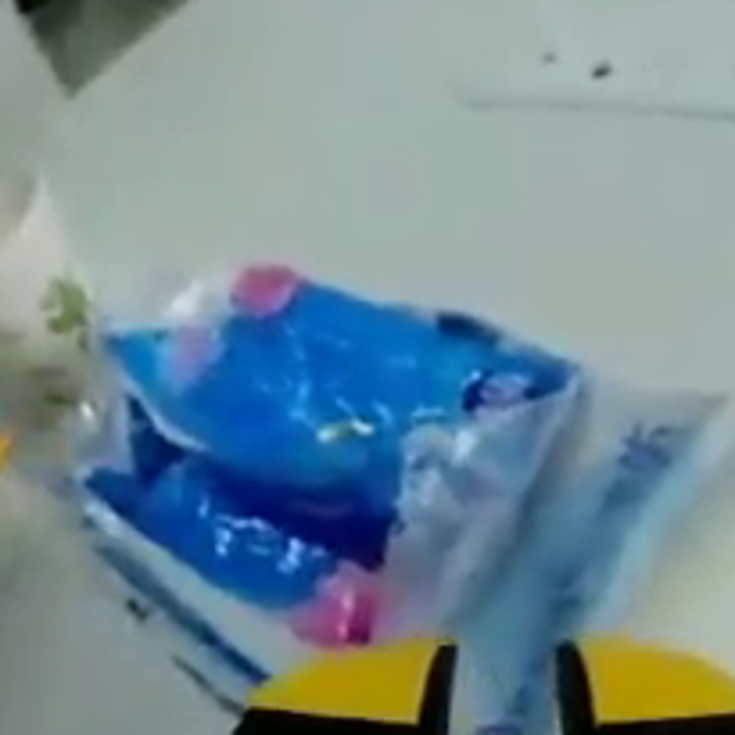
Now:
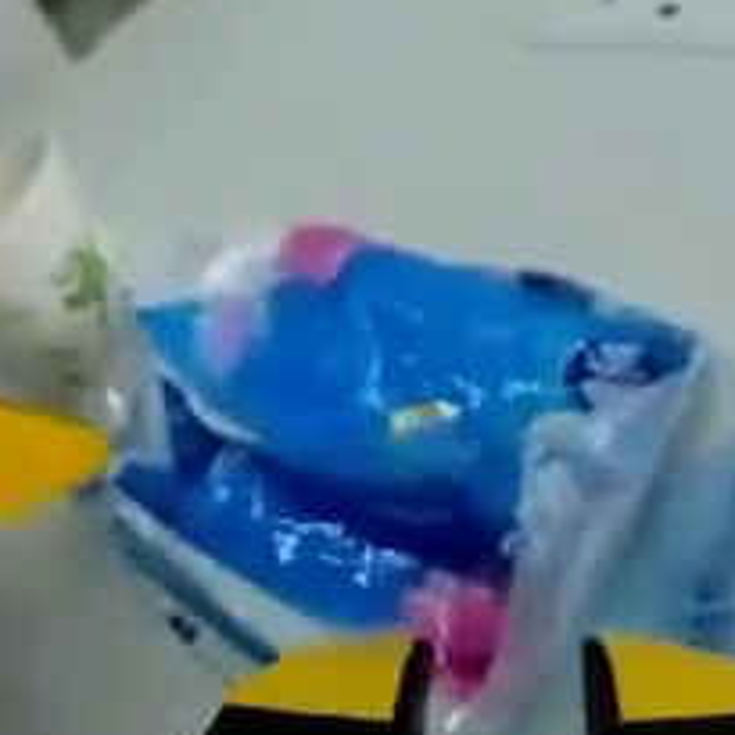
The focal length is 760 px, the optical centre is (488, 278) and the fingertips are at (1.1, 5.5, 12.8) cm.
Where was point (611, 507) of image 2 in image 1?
[486, 510]
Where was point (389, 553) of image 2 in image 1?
[307, 547]
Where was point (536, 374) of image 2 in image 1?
[438, 400]
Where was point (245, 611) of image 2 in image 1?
[191, 596]
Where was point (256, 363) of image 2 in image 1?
[208, 384]
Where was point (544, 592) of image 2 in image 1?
[421, 579]
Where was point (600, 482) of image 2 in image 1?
[473, 487]
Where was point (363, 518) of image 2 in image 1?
[285, 515]
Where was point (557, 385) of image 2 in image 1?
[457, 410]
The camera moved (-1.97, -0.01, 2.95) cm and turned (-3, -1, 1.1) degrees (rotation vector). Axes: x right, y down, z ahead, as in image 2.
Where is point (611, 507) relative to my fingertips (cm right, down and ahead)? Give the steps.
Match in image 1: (486, 510)
Lens distortion: small
With the camera's turn undone = (486, 510) rotated by (3, 1, -1.1) degrees = (503, 467)
Parallax in x = 503 - 611 = -108 px
Pixels from centre = 503 - 488 = 15 px
Depth = (focal length * move right - pixels from centre * move ahead) / parallax = (760 * (-1.97) - 15 * 2.95) / (-108) = (-1497.2 - 44.25) / (-108) = -1541.45 / (-108) = 14.3 cm
Right of the camera ~ 2.4 cm
Down from the camera ~ 4.5 cm
Offset = (right, down, depth) - fingertips = (2.4, 4.5, 14.3) - (1.1, 5.5, 12.8) = (1.3, -1.0, 1.5) cm
Between the fingers? no
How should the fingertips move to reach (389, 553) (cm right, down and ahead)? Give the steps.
Match in image 1: (307, 547)
Lens distortion: too large to triangulate
Estimated depth ~ 15.3 cm
Right of the camera ~ -2.1 cm
Down from the camera ~ 5.8 cm
Offset = (right, down, depth) - fingertips = (-2.1, 5.8, 15.3) - (1.1, 5.5, 12.8) = (-3.2, 0.3, 2.5) cm
Between the fingers? no
